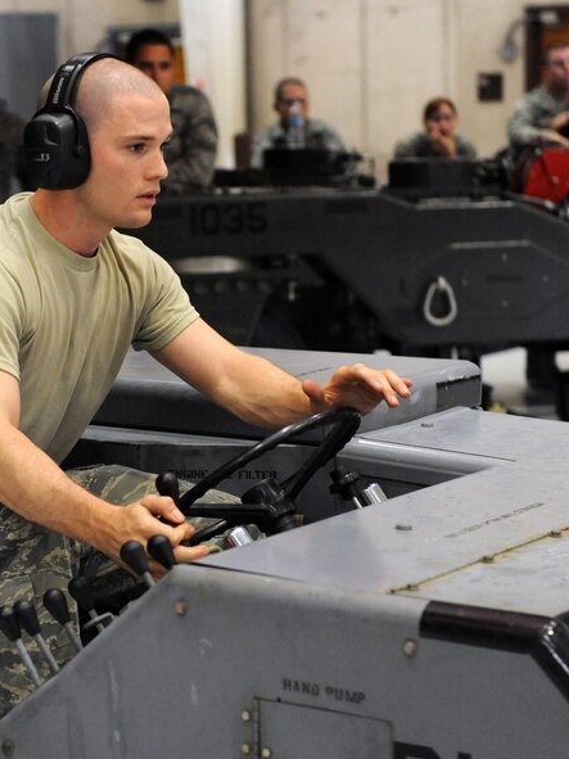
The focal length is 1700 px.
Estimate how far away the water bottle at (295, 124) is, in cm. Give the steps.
Endpoints: (295, 101), (295, 148)
Actual size ~ 27.4 cm
Size in the image = 148 - 101 = 47 px
Distance = focal length * actual size / size in the image = 1700 * 27.4 / 47 = 991.1 cm
